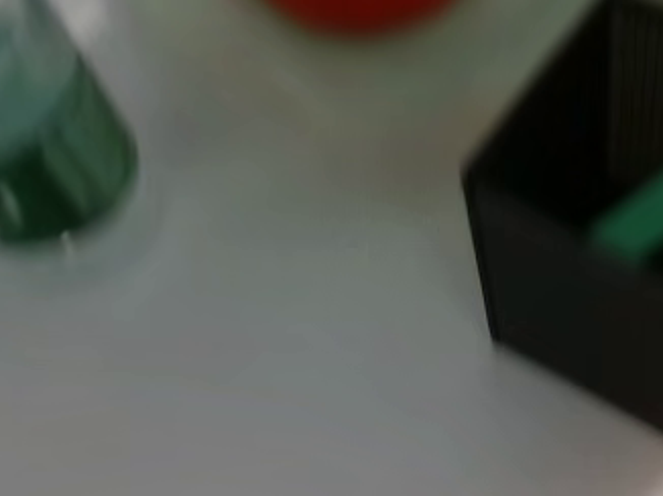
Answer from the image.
camera to the spot at pixel [651, 116] distance pls
Report lengths in millimetres. Reply in plain English.

Around 352mm.

Checking: how far is the spot at pixel [230, 482] from my camera right now (millimetres)? Reply in plain English.

It's 382mm away.

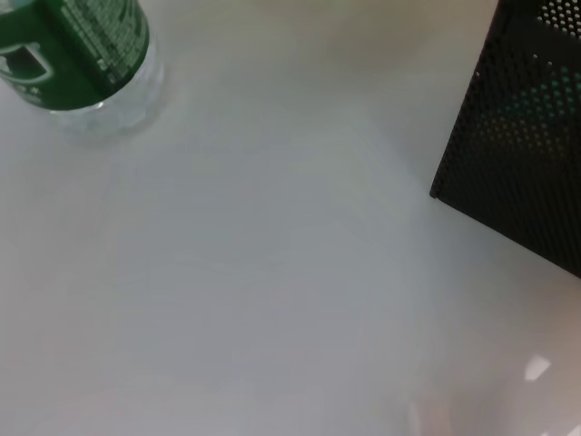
camera to the spot at pixel [457, 214] distance pls
Report lengths in millimetres. Reply in plain English.

Around 212mm.

Checking: how far is the spot at pixel [227, 127] from my camera right now (millimetres)? Reply in plain English.

It's 234mm away.

